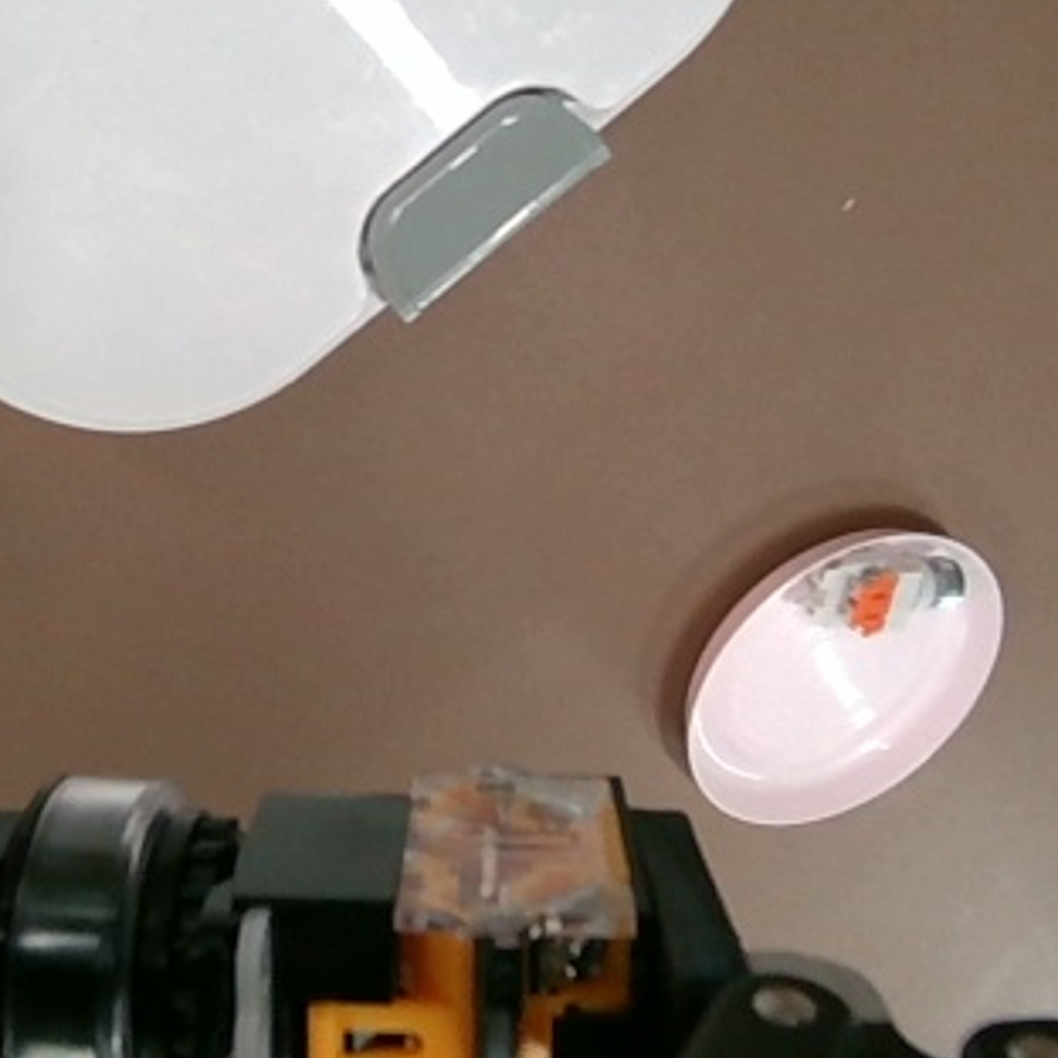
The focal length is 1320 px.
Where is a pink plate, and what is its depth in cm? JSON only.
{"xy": [829, 686], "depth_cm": 67.6}
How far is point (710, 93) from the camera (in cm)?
50.2
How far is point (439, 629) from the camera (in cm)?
58.4
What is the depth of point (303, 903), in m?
0.121
